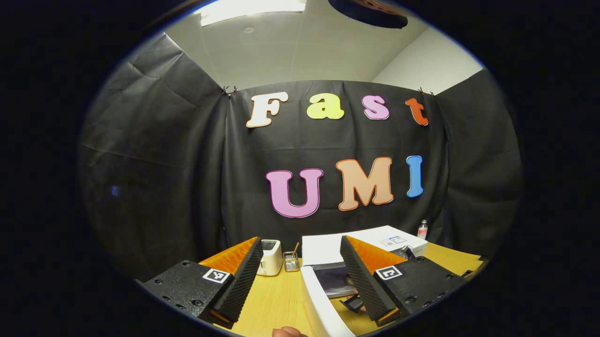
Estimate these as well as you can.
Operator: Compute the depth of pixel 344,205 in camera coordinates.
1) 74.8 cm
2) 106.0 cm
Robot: 1)
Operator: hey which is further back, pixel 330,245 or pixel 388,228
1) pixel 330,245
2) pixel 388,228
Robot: 2)
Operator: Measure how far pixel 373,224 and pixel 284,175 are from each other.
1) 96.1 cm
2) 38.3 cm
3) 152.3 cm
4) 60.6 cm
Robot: 4)
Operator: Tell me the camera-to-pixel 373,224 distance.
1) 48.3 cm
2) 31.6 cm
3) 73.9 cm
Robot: 3)
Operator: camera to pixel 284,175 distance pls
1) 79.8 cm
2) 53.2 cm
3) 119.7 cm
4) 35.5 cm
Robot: 1)
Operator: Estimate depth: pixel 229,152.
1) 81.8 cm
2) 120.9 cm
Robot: 1)
